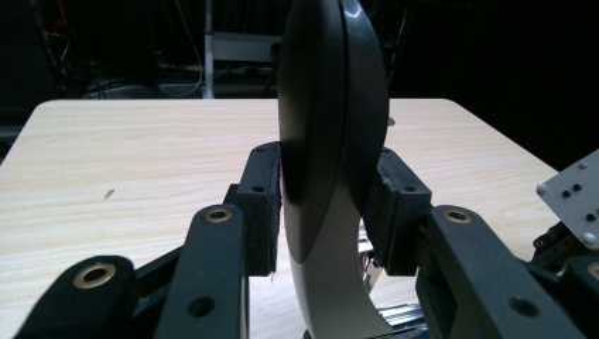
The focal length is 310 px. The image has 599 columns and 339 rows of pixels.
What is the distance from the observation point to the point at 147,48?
1437 millimetres

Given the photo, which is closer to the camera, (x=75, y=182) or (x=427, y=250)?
(x=427, y=250)

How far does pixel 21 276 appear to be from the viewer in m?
0.25

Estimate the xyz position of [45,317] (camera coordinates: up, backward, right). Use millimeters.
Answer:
(-23, -48, -40)

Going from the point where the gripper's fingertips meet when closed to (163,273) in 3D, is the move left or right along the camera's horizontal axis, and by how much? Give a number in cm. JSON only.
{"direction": "left", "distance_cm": 4.1}

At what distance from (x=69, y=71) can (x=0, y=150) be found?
0.65 m

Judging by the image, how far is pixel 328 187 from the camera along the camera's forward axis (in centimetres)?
9.0

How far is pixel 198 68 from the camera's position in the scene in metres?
1.96

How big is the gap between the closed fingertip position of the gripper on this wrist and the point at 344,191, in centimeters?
2.1

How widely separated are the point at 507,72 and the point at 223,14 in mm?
1549

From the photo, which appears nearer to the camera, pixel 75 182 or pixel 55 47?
pixel 75 182

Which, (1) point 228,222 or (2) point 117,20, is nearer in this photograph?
(1) point 228,222

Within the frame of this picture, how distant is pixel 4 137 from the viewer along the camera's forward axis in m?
1.23

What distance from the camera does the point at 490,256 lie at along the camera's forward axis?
62 millimetres

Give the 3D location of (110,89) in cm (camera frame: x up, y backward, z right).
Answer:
(43.8, -166.5, -103.1)

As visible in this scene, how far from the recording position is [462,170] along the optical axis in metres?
0.49

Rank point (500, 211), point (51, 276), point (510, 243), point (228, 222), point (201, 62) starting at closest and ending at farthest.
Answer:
point (228, 222), point (51, 276), point (510, 243), point (500, 211), point (201, 62)

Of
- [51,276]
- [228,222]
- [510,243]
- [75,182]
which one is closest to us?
[228,222]

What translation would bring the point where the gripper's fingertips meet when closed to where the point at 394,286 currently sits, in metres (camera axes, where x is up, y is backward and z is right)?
(-0.113, -0.190, 0.084)

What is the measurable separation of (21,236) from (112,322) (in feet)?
1.05

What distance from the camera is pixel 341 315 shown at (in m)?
0.13

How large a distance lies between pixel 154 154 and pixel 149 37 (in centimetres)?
126.6

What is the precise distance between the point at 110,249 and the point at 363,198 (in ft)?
0.91

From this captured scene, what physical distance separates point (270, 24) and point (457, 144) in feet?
5.55

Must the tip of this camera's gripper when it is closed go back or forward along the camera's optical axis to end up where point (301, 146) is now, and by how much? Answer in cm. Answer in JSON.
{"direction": "back", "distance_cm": 2.3}

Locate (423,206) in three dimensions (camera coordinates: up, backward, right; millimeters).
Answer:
(-10, -81, 33)

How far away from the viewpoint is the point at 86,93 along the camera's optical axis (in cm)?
158.7
